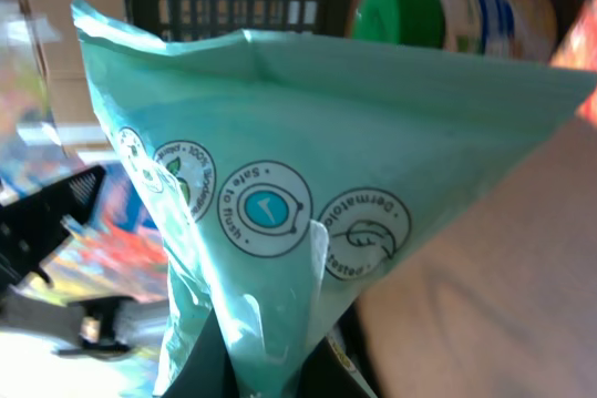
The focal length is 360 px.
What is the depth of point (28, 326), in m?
0.49
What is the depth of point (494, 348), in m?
0.22
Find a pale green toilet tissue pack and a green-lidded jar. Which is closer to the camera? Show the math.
Pale green toilet tissue pack: at (282, 205), depth ≈ 6.7 cm
Green-lidded jar: at (401, 21), depth ≈ 16.3 cm
Comparison: 6.7 < 16.3
Closer to the camera: pale green toilet tissue pack
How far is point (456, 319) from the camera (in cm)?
25.0
